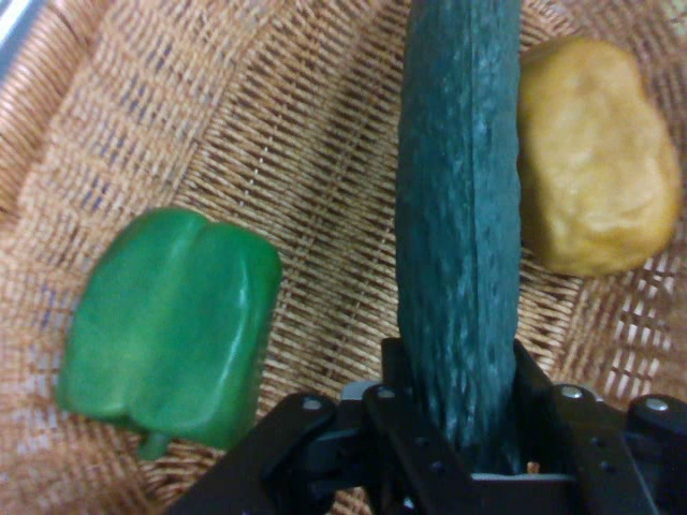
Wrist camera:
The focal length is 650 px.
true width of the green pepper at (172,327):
6.1 cm.
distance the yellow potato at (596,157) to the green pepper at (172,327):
15.4 cm.
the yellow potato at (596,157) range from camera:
22.7 cm.
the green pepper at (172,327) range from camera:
20.4 cm.
